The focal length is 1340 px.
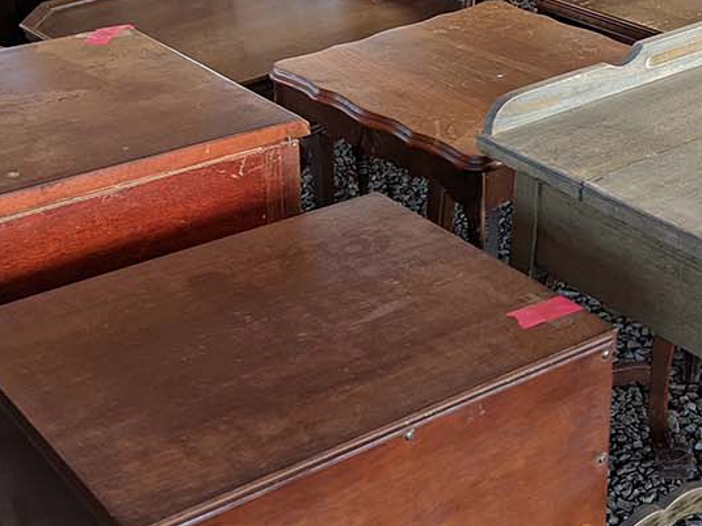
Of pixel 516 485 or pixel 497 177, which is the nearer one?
pixel 516 485

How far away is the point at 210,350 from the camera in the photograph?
4.33ft

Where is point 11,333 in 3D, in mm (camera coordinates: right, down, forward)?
(-332, 70, 1354)

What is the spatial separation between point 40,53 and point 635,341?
1613 mm

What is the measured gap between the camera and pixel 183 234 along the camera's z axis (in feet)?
5.43

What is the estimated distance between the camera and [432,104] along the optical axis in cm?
208

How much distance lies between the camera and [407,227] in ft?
5.16

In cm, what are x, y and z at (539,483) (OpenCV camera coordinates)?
(19, 22, 135)

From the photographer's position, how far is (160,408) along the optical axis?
48.5 inches

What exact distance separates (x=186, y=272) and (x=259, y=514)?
400 millimetres

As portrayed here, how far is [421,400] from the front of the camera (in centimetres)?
123

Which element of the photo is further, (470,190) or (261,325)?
(470,190)

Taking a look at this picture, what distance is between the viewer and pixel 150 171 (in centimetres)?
159

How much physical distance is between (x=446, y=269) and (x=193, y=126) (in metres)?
0.40

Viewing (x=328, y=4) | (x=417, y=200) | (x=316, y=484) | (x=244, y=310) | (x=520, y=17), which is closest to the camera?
(x=316, y=484)

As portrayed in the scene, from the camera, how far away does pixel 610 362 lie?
4.41 ft

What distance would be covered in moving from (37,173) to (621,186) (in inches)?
25.7

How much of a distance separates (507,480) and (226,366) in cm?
30

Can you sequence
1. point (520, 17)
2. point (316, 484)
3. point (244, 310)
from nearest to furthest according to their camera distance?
point (316, 484) < point (244, 310) < point (520, 17)

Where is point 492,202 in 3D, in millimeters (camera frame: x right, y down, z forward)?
(212, -90, 2002)

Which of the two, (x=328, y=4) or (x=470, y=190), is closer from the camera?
(x=470, y=190)

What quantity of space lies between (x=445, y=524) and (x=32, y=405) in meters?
0.40

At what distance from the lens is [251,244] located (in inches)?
60.5
